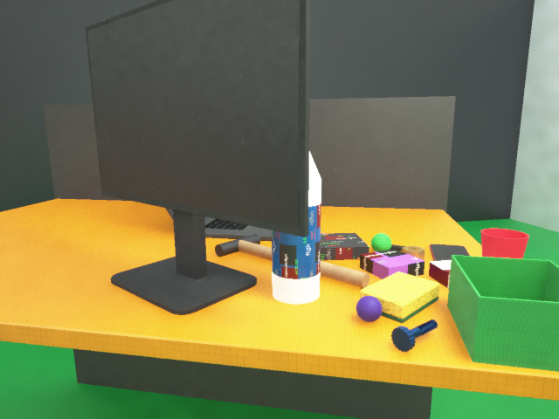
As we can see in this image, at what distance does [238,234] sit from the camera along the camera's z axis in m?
0.952

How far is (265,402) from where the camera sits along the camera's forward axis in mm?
1548

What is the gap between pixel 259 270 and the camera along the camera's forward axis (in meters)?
0.743

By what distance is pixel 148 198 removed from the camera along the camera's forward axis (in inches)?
27.96

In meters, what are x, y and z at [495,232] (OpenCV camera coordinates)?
(0.392, 0.042, 0.713)

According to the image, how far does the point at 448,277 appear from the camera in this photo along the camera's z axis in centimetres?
64.7

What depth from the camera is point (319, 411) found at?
1.512 metres

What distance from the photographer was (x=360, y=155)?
50.97 inches

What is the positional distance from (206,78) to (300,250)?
28.1 centimetres

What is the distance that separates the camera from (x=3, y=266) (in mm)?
772

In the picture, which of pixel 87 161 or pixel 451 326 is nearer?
pixel 451 326

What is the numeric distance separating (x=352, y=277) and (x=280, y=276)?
133mm

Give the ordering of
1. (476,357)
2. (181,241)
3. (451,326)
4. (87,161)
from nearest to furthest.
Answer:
(476,357) → (451,326) → (181,241) → (87,161)

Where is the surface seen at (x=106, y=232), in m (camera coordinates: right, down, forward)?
(-0.448, 0.060, 1.024)

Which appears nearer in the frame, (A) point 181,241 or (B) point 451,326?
(B) point 451,326

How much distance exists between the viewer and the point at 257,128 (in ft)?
1.678

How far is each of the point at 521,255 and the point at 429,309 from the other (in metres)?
0.213

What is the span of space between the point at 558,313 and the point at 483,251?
0.930 ft

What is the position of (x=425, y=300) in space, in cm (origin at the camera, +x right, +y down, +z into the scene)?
(21.4, 13.3, 57.5)

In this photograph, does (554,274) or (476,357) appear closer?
(476,357)

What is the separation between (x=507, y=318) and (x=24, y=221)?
124.2 cm

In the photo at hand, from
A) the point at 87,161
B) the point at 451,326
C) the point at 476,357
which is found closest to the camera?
the point at 476,357

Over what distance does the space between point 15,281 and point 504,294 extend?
801mm
